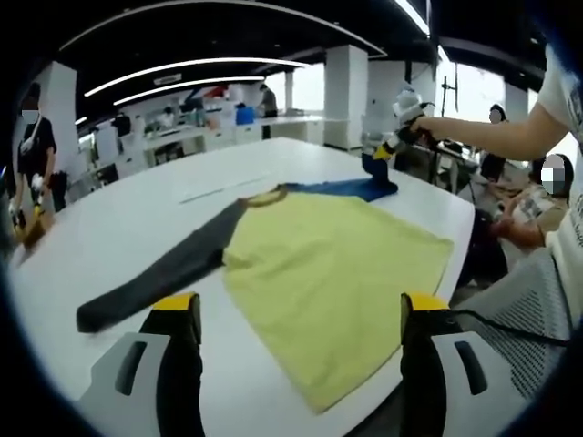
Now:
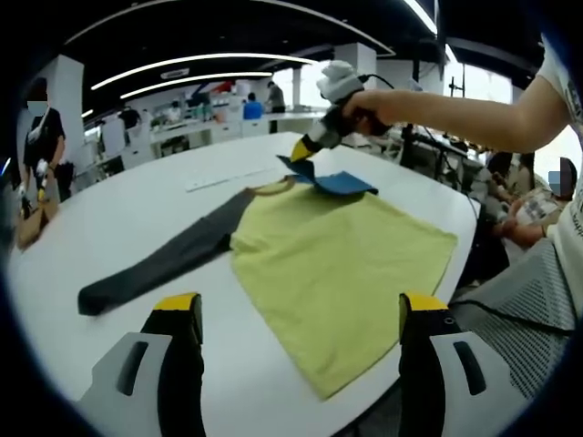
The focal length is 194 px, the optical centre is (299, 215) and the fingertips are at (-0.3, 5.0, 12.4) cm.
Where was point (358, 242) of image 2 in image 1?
[353, 253]
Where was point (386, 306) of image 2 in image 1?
[383, 316]
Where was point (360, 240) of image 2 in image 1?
[354, 251]
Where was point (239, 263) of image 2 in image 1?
[232, 279]
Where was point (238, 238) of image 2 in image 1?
[230, 252]
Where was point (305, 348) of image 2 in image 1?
[300, 362]
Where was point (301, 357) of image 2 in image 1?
[296, 371]
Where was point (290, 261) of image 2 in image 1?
[283, 275]
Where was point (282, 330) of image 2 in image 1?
[277, 346]
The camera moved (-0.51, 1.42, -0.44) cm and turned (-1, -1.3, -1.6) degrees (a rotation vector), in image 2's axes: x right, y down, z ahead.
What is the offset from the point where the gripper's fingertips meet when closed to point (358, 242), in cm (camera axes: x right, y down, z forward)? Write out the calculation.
Match in image 1: (353, 253)
Lens distortion: small
With the camera's turn undone = (353, 253) rotated by (1, 1.3, 1.6) degrees = (357, 251)
Shift in y = 251 − 242 = 9 px, too small to triangulate
Depth ≈ 31.0 cm
Right of the camera ≈ 9.8 cm
Down from the camera ≈ 4.6 cm
Offset = (right, down, depth) − fingertips = (9.8, 4.6, 31.0) − (-0.3, 5.0, 12.4) = (10.1, -0.4, 18.6) cm
Is that point where the fingertips would close? no
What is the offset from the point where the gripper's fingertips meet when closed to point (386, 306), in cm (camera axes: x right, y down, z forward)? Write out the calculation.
Match in image 1: (383, 316)
Lens distortion: too large to triangulate
Depth ≈ 20.5 cm
Right of the camera ≈ 10.9 cm
Down from the camera ≈ 11.4 cm
Offset = (right, down, depth) − fingertips = (10.9, 11.4, 20.5) − (-0.3, 5.0, 12.4) = (11.2, 6.4, 8.1) cm
Is that point where the fingertips would close? no
